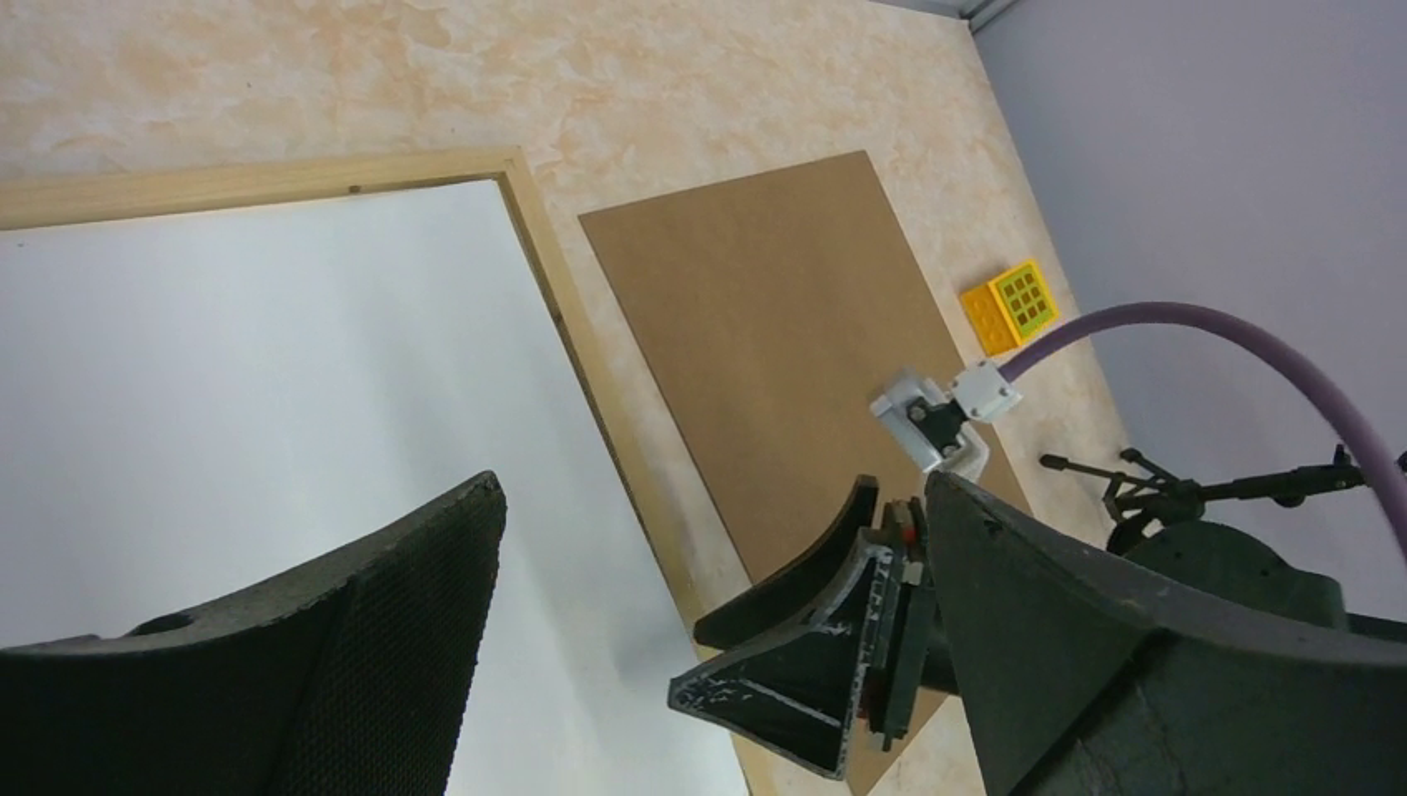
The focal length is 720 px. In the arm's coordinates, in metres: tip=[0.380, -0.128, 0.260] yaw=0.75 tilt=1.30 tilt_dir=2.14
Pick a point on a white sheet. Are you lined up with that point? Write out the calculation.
White sheet: pixel (281, 364)
Where the gripper would land, going straight down: (434, 595)
Gap right in the image: about -0.083 m
Gap up in the image: about 0.097 m
Image right, in the arm's axes = (cos(yaw), sin(yaw)) = (cos(0.75), sin(0.75)) = (0.732, 0.682)
Image up, in the arm's axes = (-sin(yaw), cos(yaw)) = (-0.682, 0.732)
Move = gap right * image right + gap up * image up = -0.083 * (0.732, 0.682) + 0.097 * (-0.682, 0.732) = (-0.127, 0.014) m
Goal = tip + move = (0.380, -0.128) + (-0.127, 0.014) = (0.253, -0.114) m
Distance to move = sqrt((-0.127)^2 + 0.014^2) = 0.128 m
Lined up (within 0.02 m)? 0.128 >= 0.02, so no
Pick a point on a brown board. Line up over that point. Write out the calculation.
Brown board: pixel (764, 274)
Where the gripper would land, going straight down: (434, 595)
Gap right in the image: about 0.194 m
Gap up in the image: about 0.236 m
Image right, in the arm's axes = (cos(yaw), sin(yaw)) = (cos(0.75), sin(0.75)) = (0.732, 0.682)
Image up, in the arm's axes = (-sin(yaw), cos(yaw)) = (-0.682, 0.732)
Move = gap right * image right + gap up * image up = 0.194 * (0.732, 0.682) + 0.236 * (-0.682, 0.732) = (-0.019, 0.305) m
Goal = tip + move = (0.380, -0.128) + (-0.019, 0.305) = (0.361, 0.177) m
Distance to move = sqrt((-0.019)^2 + 0.305^2) = 0.306 m
Lined up already (within 0.02 m)? 0.306 >= 0.02, so no
